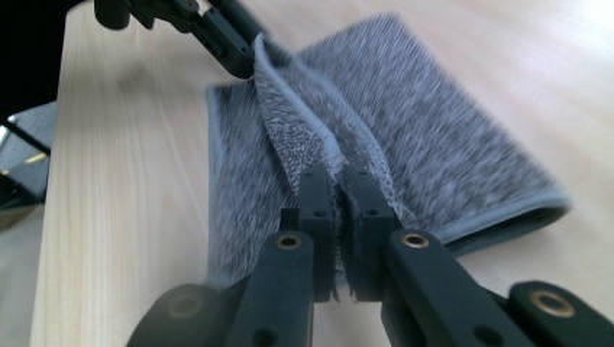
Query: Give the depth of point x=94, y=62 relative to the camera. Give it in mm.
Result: approximately 296 millimetres
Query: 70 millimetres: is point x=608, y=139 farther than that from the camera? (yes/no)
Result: yes
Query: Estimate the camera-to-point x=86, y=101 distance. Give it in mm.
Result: approximately 256 millimetres
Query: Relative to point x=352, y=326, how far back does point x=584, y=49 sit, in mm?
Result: approximately 65 millimetres
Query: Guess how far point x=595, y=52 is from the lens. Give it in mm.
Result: approximately 182 millimetres
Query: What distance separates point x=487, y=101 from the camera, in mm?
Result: approximately 174 millimetres
